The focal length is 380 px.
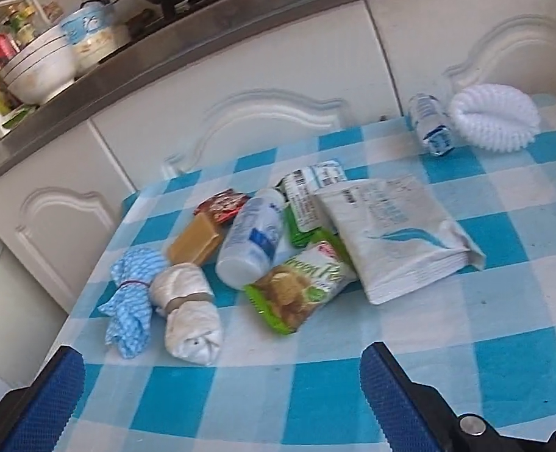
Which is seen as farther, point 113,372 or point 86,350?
point 86,350

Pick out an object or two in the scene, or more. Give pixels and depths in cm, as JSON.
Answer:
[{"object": "brown block", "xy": [196, 241], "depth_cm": 34.1}, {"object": "white pouch", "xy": [396, 237], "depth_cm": 25.1}, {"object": "white cloth roll", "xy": [189, 313], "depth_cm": 24.9}, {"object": "small bottle", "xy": [431, 125], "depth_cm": 33.1}, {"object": "green snack packet", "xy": [299, 288], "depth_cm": 25.3}, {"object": "white spiky brush", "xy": [495, 115], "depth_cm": 29.8}]

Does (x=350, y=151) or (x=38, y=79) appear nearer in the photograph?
(x=350, y=151)

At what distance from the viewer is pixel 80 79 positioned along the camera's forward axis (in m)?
0.43

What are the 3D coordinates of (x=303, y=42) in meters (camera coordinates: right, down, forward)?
(0.037, -0.219, 0.413)

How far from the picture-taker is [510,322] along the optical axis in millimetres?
193

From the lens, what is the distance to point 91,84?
431 mm

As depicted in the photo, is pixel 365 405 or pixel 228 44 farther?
pixel 228 44

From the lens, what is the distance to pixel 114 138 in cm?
50.8

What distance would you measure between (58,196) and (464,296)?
0.63 meters

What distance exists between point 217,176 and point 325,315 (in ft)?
0.95

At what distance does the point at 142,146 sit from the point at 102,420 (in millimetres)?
392

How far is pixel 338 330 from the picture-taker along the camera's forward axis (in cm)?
23.8

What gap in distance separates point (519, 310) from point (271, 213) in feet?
0.68

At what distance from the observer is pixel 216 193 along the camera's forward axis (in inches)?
17.85

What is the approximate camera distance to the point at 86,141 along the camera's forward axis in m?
0.51

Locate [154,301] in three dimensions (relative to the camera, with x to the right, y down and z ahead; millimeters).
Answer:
(-98, 60, 284)

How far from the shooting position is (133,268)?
0.31m
